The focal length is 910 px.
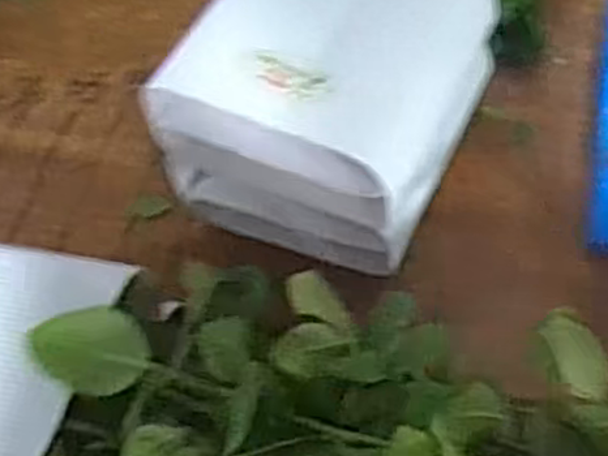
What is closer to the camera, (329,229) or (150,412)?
(150,412)

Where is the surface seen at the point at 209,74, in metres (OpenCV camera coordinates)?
(-0.062, -0.102, 0.610)

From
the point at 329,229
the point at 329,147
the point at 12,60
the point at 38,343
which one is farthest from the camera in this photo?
the point at 12,60

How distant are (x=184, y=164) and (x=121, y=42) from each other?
0.200 m

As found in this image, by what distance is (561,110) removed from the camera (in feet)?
2.454

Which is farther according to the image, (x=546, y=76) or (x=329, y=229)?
(x=546, y=76)

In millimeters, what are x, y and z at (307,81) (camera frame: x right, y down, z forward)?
(2, -100, 617)

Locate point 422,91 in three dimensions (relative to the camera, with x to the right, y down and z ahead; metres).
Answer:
(0.083, -0.097, 0.636)

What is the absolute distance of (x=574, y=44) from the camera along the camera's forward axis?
2.551 ft

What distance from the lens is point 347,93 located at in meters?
0.619

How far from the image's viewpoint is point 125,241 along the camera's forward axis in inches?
30.38

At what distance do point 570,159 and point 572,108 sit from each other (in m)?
0.047

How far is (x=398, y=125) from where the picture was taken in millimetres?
619

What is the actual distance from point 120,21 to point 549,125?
406mm

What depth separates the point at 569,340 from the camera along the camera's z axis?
1.654 feet

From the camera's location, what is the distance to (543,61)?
2.538 feet

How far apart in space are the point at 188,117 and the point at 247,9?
3.39 inches

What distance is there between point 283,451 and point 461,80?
0.322 meters

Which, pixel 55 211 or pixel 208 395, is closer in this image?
pixel 208 395

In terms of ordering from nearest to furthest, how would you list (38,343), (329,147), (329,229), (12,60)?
1. (38,343)
2. (329,147)
3. (329,229)
4. (12,60)

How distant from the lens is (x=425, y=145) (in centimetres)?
64.5

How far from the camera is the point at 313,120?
60.6 cm

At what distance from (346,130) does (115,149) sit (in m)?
0.297
